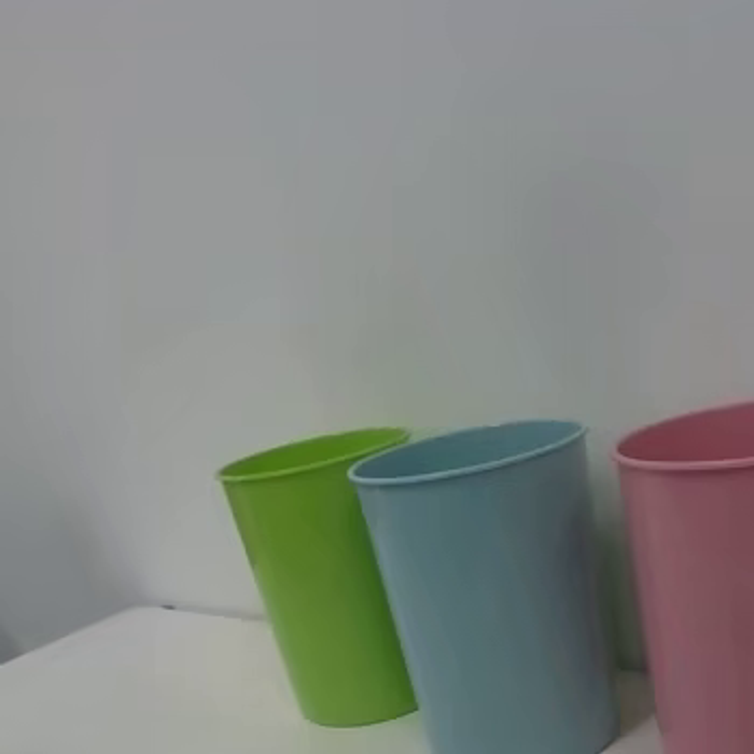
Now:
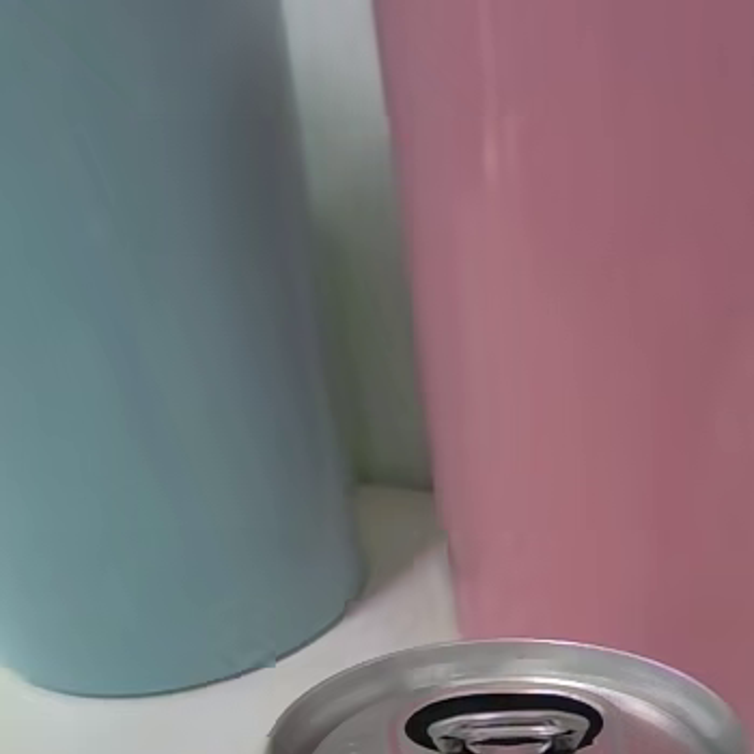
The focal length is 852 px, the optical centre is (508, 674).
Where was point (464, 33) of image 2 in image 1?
[654, 545]
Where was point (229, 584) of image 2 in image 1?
[551, 729]
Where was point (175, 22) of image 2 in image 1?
[548, 506]
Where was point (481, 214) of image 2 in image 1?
[662, 596]
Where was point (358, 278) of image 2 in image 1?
[620, 563]
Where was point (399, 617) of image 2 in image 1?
[635, 749]
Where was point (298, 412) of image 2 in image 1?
[587, 646]
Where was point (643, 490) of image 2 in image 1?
[728, 696]
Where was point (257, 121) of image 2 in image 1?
[576, 528]
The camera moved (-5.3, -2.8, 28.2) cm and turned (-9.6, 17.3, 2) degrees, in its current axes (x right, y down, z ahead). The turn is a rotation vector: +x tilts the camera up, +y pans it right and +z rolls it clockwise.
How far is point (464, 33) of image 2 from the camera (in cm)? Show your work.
In image 1: (654, 545)
Lens distortion: too large to triangulate
Estimated depth ≈ 15.0 cm
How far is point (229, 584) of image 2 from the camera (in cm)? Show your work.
In image 1: (551, 729)
Lens distortion: small
Corrected for the turn = (551, 729) rotated by (9.6, -17.3, -2) degrees = (288, 587)
Disparity in x = 288 − 229 = 59 px
Pixels from centre = 288 − 508 = -220 px
Depth = (focal length × move right − pixels from centre × move ahead) ÷ disparity = (852 × (-5.3) − (-220) × 28.2) ÷ 59 = (-4515.6 − (-6204)) ÷ 59 = 1688.4 ÷ 59 = 28.6 cm
